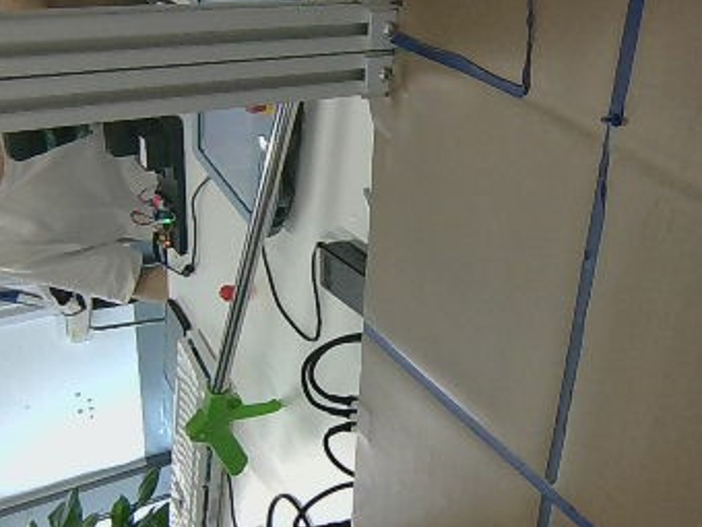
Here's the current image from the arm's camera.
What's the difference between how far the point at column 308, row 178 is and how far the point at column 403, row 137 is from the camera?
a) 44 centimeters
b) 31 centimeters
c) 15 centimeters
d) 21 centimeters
b) 31 centimeters
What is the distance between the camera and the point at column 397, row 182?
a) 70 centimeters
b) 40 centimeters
a) 70 centimeters
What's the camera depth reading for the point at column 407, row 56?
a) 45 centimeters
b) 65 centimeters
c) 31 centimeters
b) 65 centimeters
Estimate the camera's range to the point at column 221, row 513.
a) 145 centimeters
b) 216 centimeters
a) 145 centimeters
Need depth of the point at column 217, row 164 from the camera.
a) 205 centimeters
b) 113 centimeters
b) 113 centimeters
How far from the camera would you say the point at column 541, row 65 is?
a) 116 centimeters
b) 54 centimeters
b) 54 centimeters
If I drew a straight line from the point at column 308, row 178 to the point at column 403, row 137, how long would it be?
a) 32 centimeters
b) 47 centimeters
a) 32 centimeters
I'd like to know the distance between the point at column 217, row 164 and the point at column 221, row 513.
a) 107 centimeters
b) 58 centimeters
b) 58 centimeters
